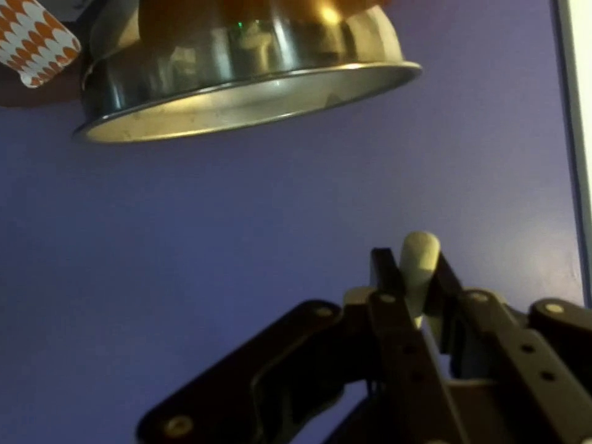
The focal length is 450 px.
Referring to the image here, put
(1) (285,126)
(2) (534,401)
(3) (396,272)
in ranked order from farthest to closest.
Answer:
(1) (285,126) > (3) (396,272) > (2) (534,401)

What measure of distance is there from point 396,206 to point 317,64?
409 mm

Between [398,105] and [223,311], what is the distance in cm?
34.2

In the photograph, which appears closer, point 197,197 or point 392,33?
point 392,33

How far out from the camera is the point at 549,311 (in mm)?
113

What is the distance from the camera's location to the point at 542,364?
0.289ft

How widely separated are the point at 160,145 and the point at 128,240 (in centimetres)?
12.0

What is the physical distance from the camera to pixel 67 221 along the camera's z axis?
0.550 metres

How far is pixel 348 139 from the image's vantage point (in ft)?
1.849

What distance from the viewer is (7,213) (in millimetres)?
543

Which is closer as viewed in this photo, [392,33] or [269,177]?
[392,33]

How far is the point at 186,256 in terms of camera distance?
567mm

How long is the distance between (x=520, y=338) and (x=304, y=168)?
0.478 metres

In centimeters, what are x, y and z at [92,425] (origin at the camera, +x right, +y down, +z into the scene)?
(-25.6, 25.8, 59.0)

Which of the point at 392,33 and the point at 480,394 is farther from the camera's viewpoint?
the point at 392,33

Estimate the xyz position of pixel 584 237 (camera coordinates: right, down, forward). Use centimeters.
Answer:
(41.7, 2.3, 62.7)

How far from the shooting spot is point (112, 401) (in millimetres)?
588

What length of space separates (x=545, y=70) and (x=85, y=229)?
612 mm

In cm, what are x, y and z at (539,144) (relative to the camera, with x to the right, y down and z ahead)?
(32.7, -10.4, 58.9)

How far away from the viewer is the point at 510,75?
0.571 m

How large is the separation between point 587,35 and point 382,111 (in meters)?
0.327

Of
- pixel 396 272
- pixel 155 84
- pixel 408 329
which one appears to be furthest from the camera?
pixel 155 84

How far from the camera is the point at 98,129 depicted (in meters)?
0.258
